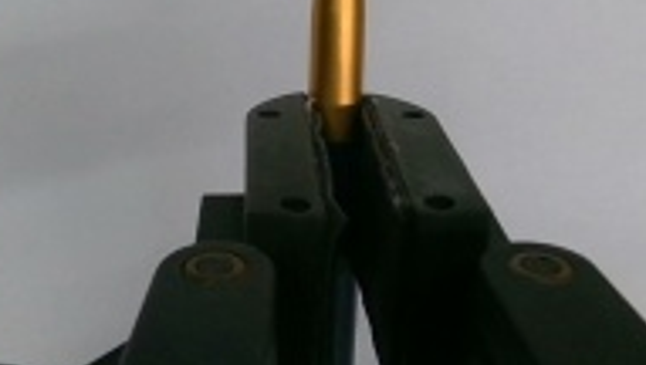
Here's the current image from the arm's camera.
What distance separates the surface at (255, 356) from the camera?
I'd estimate 6 cm.
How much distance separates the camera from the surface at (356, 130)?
Looks like 11 cm.
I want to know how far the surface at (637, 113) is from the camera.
Close to 17 cm.
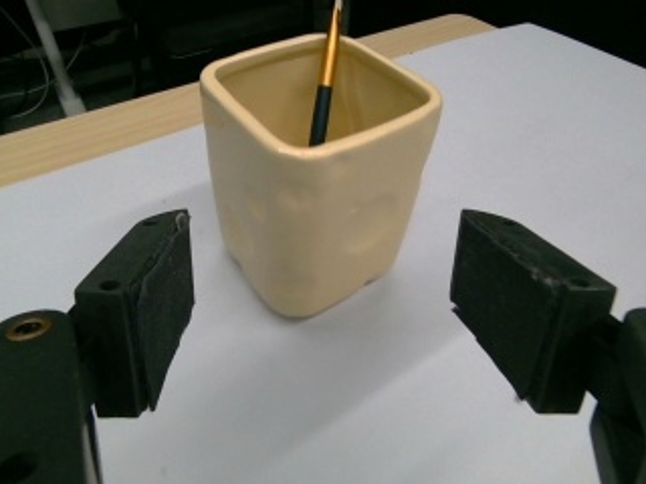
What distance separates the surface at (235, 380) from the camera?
I'd estimate 21 cm.
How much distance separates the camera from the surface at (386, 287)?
Looks like 25 cm.
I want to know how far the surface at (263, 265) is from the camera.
Close to 21 cm.
